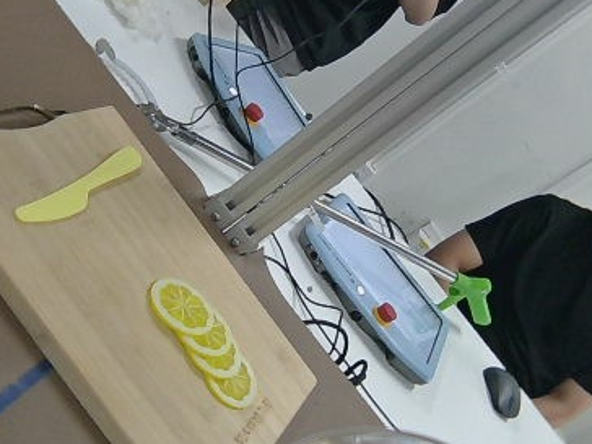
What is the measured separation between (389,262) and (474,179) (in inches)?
57.32

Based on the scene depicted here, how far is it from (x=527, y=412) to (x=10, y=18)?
1159 millimetres

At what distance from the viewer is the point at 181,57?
45.92 inches

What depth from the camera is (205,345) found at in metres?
0.605

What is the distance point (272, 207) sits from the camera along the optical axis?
0.731 metres

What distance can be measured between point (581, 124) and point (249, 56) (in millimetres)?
1533

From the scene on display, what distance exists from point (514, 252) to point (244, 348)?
1196 millimetres

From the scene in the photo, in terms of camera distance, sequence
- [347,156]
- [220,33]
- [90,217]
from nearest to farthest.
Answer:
[90,217]
[347,156]
[220,33]

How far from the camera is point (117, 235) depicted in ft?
2.016

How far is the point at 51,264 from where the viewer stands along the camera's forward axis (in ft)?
1.779

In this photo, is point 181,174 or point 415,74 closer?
point 415,74

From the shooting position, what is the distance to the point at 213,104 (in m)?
1.162

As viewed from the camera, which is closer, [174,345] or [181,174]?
[174,345]

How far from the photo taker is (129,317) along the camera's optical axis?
57.2cm

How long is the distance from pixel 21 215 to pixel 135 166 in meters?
0.151

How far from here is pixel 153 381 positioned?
1.818ft

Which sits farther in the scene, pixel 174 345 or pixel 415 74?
pixel 415 74

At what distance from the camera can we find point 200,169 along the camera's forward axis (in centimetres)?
98.7

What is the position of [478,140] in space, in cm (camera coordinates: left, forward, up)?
(-62.9, 257.7, 28.0)

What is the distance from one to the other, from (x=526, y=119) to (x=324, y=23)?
3.688 ft

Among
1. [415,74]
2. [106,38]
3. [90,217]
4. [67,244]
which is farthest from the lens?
[106,38]

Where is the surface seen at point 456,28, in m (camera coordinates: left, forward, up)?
(-0.134, 0.627, 0.162)

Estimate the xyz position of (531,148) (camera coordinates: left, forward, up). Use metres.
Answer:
(-0.794, 2.532, 0.247)
